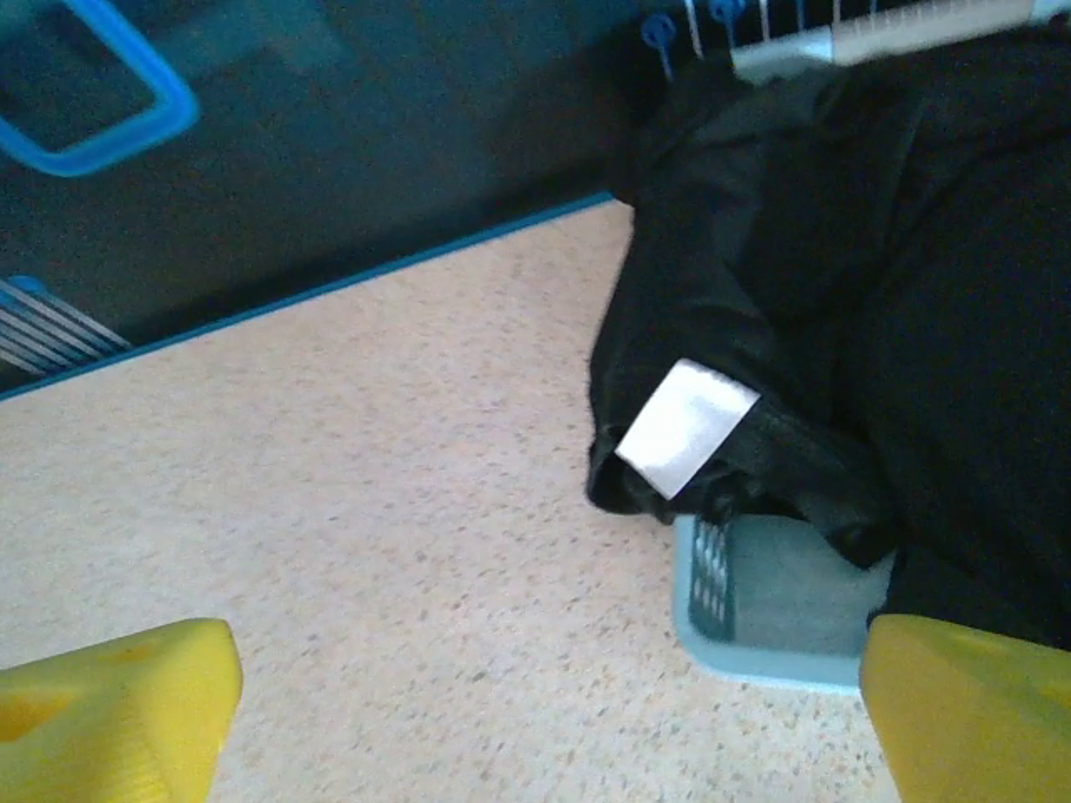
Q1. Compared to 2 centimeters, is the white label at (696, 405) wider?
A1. Yep

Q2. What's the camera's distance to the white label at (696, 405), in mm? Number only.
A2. 234

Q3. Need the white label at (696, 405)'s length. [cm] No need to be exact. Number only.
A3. 5

